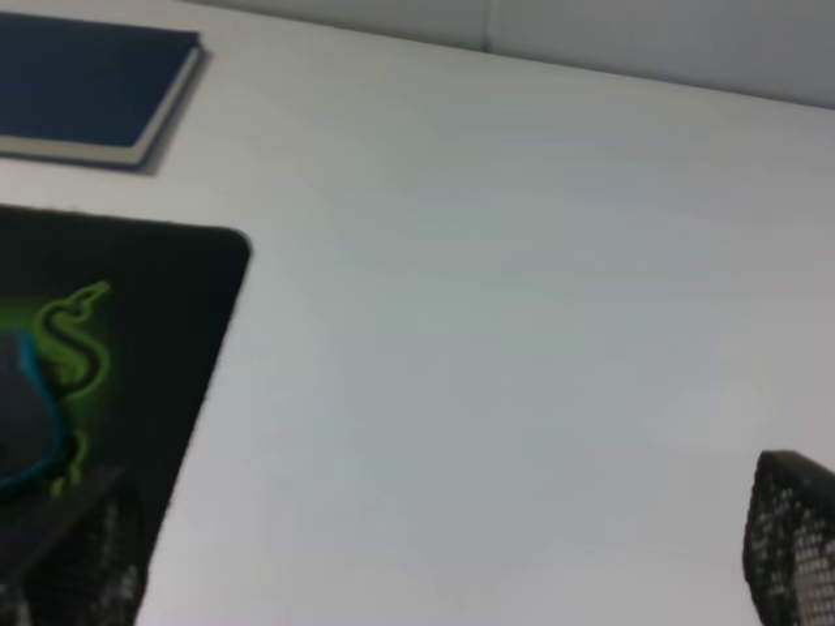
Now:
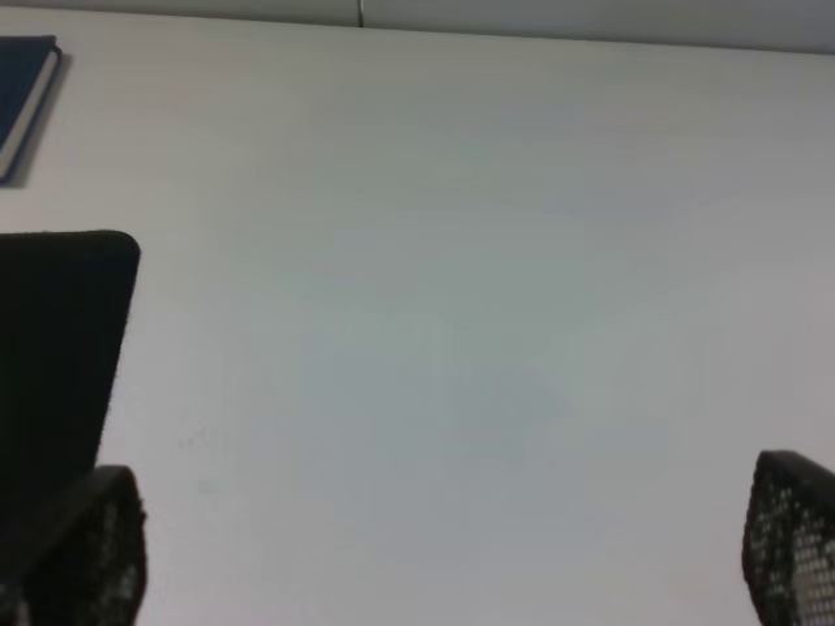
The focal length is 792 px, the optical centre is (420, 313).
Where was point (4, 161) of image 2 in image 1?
[140, 148]
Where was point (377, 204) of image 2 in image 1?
[478, 232]
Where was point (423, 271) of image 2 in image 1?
[513, 306]
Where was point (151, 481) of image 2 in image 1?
[237, 472]
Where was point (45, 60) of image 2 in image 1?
[187, 55]
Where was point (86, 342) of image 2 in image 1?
[195, 331]
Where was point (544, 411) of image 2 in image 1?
[614, 463]
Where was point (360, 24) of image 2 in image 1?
[485, 48]
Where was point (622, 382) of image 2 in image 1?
[697, 446]
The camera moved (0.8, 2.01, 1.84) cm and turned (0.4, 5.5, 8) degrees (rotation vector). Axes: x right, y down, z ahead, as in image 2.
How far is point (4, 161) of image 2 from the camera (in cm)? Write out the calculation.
Same point in image 1: (140, 148)
Lens distortion: small
Corrected for the turn = (140, 148) rotated by (-0.4, -5.5, -8) degrees = (31, 195)
Parallax in y = 195 - 161 = 34 px
Pixels from centre = 195 - 313 = -118 px
Depth = (focal length * move down - pixels from centre * move ahead) / parallax = (792 * 2.01 - (-118) * 1.84) / 34 = (1591.92 - (-217.12)) / 34 = 1809.04 / 34 = 53.2 cm
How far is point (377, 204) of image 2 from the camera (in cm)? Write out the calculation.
Same point in image 1: (478, 232)
Lens distortion: small
Corrected for the turn = (478, 232) rotated by (-0.4, -5.5, -8) degrees = (391, 236)
Parallax in y = 236 - 204 = 32 px
Pixels from centre = 236 - 313 = -77 px
Depth = (focal length * move down - pixels from centre * move ahead) / parallax = (792 * 2.01 - (-77) * 1.84) / 32 = (1591.92 - (-141.68)) / 32 = 1733.6 / 32 = 54.2 cm
